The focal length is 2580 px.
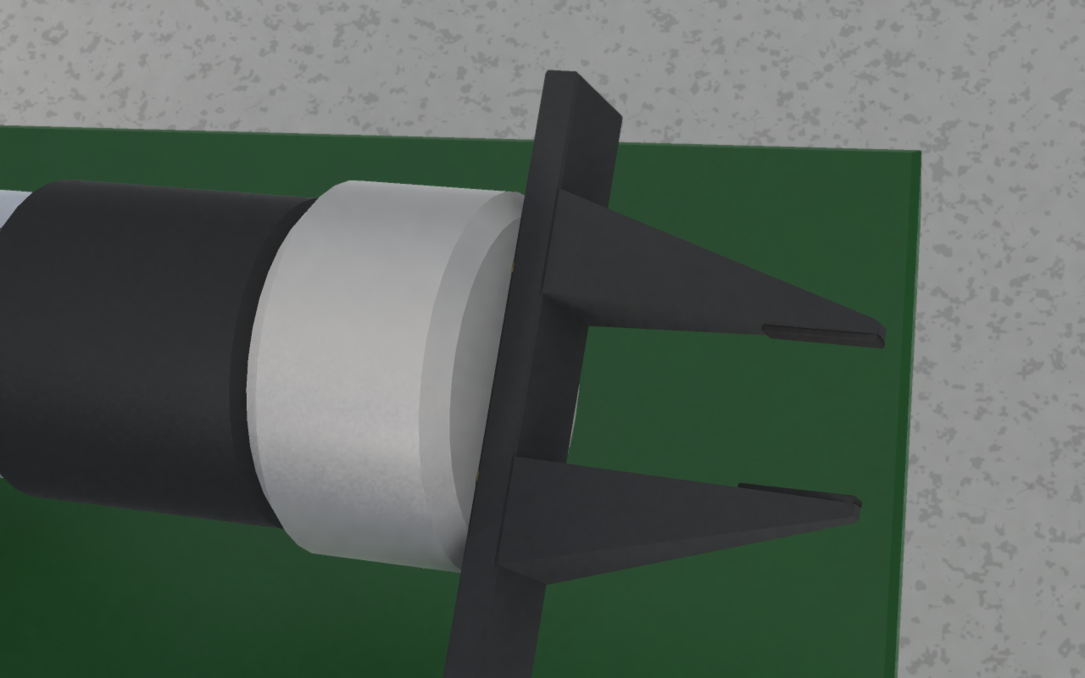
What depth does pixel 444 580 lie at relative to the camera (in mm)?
525

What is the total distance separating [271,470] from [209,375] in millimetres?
18

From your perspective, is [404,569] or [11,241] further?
[404,569]

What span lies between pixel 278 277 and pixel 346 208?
0.02 meters

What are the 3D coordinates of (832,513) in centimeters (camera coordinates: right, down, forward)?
(4.4, 2.7, 39.3)

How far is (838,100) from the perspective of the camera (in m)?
1.59

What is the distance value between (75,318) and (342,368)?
0.05m

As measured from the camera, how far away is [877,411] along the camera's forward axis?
1.743 ft

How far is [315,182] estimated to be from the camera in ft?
1.89

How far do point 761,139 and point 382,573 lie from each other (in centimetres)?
108.3

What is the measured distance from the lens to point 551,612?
0.52 m

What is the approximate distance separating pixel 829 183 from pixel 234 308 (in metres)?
0.19

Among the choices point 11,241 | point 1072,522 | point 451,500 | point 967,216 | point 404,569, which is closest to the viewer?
point 451,500

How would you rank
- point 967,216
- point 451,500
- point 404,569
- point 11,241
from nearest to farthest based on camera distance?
point 451,500 < point 11,241 < point 404,569 < point 967,216

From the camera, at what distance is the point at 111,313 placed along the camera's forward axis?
1.361 ft

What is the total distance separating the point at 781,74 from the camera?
1605mm

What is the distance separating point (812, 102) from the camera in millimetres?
1592

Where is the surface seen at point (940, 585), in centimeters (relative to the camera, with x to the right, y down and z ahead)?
(22.0, 13.6, 142.6)

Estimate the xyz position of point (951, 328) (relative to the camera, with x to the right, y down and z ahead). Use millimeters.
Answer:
(239, -6, 1503)

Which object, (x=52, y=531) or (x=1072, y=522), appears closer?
(x=52, y=531)

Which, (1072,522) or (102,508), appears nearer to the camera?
(102,508)

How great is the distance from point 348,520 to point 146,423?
3.7 centimetres

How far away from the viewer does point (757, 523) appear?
0.39 meters
